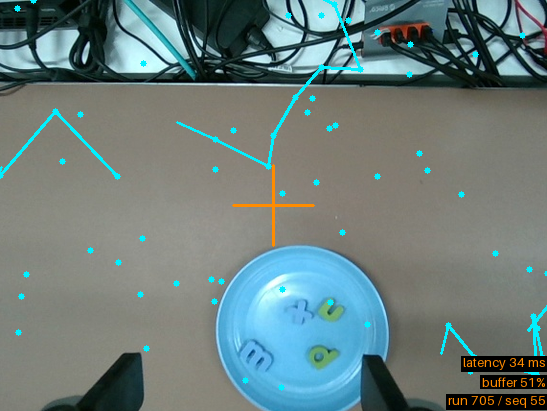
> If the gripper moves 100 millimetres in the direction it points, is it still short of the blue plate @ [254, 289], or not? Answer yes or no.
yes
